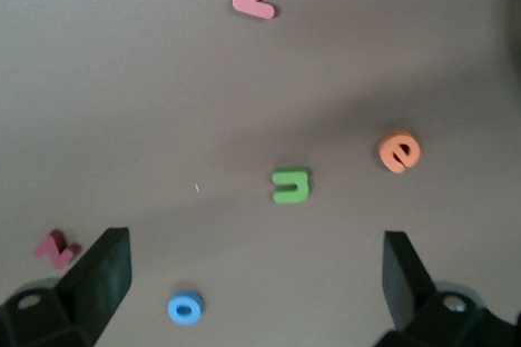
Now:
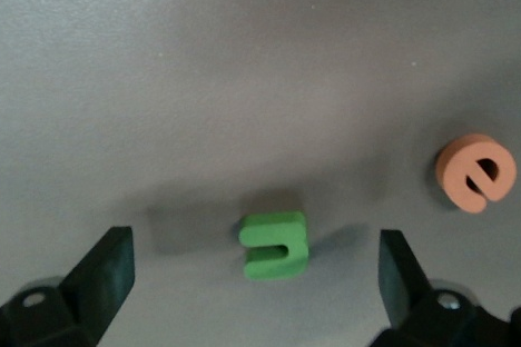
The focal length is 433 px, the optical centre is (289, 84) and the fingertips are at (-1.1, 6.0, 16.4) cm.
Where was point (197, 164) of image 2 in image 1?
[251, 138]
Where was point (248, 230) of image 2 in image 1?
[276, 174]
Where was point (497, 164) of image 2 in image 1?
[409, 147]
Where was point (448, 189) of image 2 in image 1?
[383, 159]
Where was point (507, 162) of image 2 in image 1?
[415, 146]
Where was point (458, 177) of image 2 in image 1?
[389, 153]
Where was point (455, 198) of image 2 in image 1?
[387, 164]
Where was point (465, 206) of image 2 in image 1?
[393, 168]
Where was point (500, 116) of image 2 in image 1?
[412, 121]
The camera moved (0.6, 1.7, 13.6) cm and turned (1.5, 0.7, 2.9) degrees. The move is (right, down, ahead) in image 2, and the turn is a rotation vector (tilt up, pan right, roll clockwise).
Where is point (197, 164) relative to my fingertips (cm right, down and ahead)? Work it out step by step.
Same point in image 1: (251, 138)
Lens distortion: small
Corrected for the turn = (251, 138) rotated by (-1.5, -0.7, -2.9) degrees = (249, 152)
Parallax in x = 249 - 197 = 52 px
Pixels from centre = 249 - 289 = -40 px
Depth = (focal length * move right - pixels from centre * move ahead) / parallax = (433 * 0.6 - (-40) * 13.6) / 52 = (259.8 - (-544)) / 52 = 803.8 / 52 = 15.5 cm
Right of the camera = (x - centre x) * depth / focal length = (197 - 289) * 15.5 / 433 = -3.3 cm
Down from the camera = (y - centre y) * depth / focal length = (164 - 84) * 15.5 / 433 = 2.9 cm
From the fingertips = (right, down, depth) - fingertips = (-3.3, 2.9, 15.5) - (-1.1, 6.0, 16.4) = (-2.2, -3.1, -0.9) cm
Would the fingertips close on that exact spot? no
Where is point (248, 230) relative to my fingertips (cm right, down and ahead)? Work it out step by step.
Same point in image 1: (276, 174)
Lens distortion: small
Corrected for the turn = (276, 174) rotated by (-1.5, -0.7, -2.9) degrees = (276, 187)
Parallax in y = 187 - 230 = -43 px
Pixels from centre = 187 - 84 = 103 px
Depth = (focal length * move down - pixels from centre * move ahead) / parallax = (433 * 1.7 - 103 * 13.6) / (-43) = (736.1 - 1400.8) / (-43) = -664.7 / (-43) = 15.5 cm
Right of the camera = (x - centre x) * depth / focal length = (248 - 289) * 15.5 / 433 = -1.5 cm
Down from the camera = (y - centre y) * depth / focal length = (230 - 84) * 15.5 / 433 = 5.2 cm
From the fingertips = (right, down, depth) - fingertips = (-1.5, 5.2, 15.5) - (-1.1, 6.0, 16.4) = (-0.4, -0.8, -0.9) cm
Would the fingertips close on that exact spot? yes
